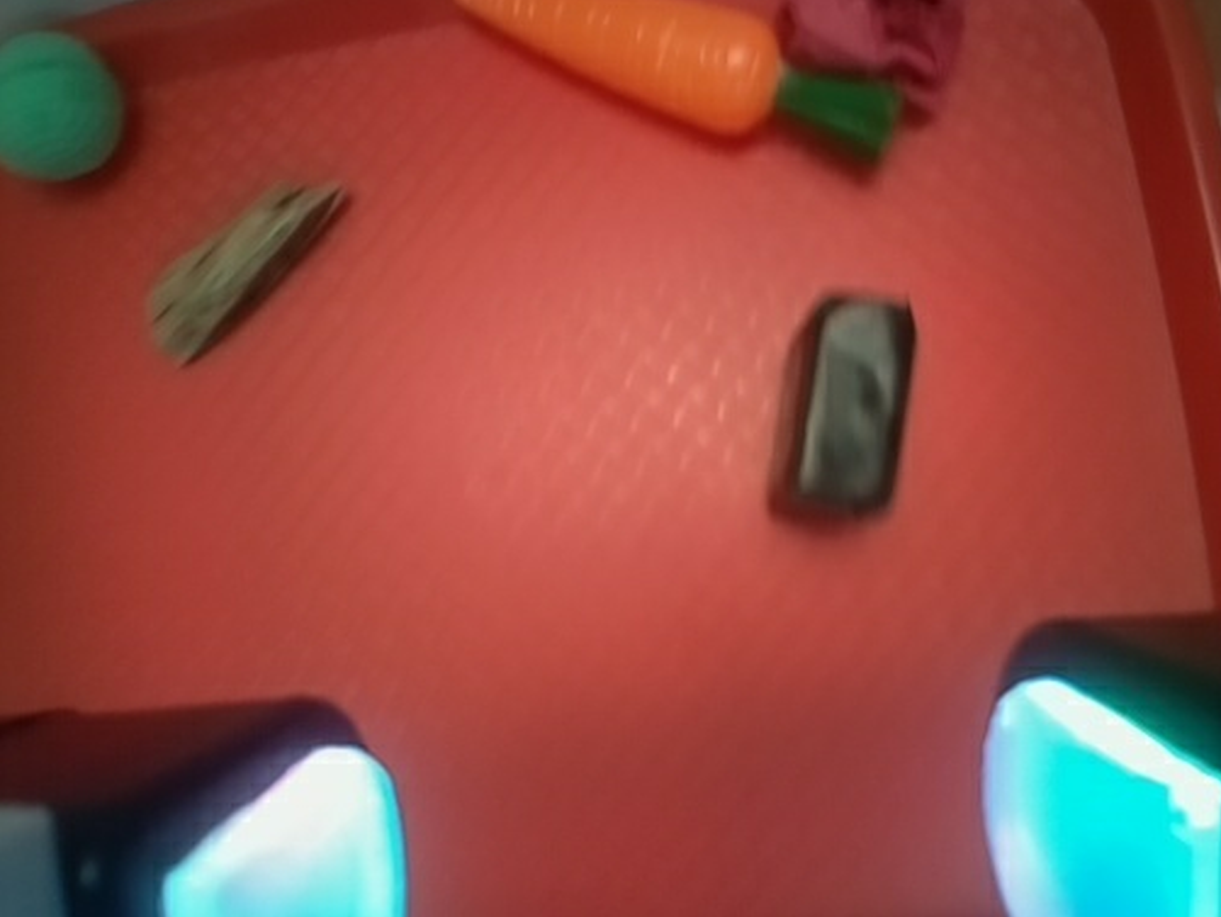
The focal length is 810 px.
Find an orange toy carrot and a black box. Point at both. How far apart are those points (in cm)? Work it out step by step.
Orange toy carrot: at (653, 52), depth ≈ 19.9 cm
Black box: at (845, 404), depth ≈ 17.1 cm
Difference in the image plane ≈ 10.0 cm
Depth difference = 19.9 - 17.1 = 2.8 cm
Total distance = sqrt(difference in the image plane^2 + depth difference^2) = sqrt(10.0^2 + 2.8^2) = 10.4 cm
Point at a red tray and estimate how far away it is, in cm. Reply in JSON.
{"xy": [567, 599], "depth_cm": 20.8}
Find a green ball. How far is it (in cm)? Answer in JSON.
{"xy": [47, 103], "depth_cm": 18.8}
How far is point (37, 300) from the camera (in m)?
0.219
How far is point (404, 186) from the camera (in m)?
0.217
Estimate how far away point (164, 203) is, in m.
0.219
